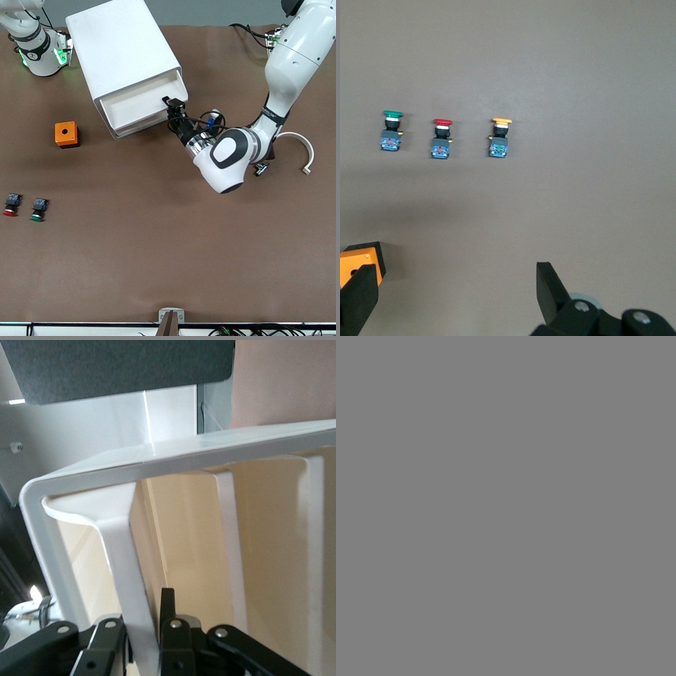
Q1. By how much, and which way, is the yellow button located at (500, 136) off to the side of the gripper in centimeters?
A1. right by 7

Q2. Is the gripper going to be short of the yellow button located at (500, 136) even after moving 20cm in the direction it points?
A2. Yep

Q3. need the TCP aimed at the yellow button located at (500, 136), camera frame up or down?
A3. up

